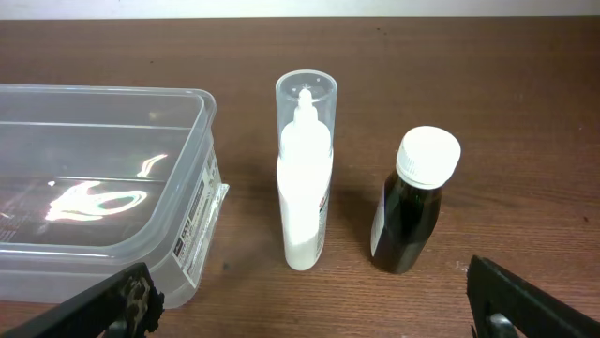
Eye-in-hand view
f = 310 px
**To slide the container near [113, 191] toward the centre of the photo, which side of it should I push, left or right?**
left

**Dragging the dark green bottle near [427, 158] to the right in the image: away from the centre or toward the centre?**
away from the centre

